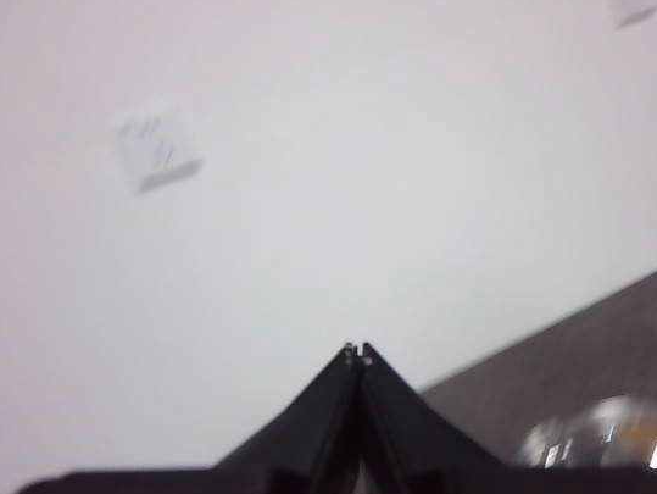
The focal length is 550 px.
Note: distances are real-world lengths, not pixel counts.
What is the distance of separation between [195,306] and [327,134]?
31.9cm

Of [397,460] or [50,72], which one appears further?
[50,72]

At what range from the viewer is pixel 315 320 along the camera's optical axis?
2.808 feet

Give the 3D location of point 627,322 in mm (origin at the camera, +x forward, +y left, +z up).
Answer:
(889, -491, -124)

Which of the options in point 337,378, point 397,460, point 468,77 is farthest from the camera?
point 468,77

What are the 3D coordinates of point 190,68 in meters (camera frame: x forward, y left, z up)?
(0.784, 0.191, 0.247)

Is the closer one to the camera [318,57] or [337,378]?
[337,378]

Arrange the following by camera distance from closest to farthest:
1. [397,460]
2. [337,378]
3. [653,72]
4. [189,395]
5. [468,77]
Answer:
[397,460] < [337,378] < [189,395] < [468,77] < [653,72]

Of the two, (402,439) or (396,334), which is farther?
(396,334)

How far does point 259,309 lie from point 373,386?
2.421 ft

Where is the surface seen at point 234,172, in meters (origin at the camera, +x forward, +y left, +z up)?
(0.807, 0.135, 0.107)

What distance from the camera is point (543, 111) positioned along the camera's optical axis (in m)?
0.92

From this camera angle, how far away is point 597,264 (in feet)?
3.27

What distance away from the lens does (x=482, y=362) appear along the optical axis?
0.93m

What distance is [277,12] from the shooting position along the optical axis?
806 mm

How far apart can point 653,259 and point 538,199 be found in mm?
293

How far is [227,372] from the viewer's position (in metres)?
0.83

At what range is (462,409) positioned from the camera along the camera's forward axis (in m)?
0.82

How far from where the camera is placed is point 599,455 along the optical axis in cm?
47.1

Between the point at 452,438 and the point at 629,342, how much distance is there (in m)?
0.88

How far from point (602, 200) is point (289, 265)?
58.2cm

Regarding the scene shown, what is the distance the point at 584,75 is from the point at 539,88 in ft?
0.31

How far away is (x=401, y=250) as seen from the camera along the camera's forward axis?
884 millimetres
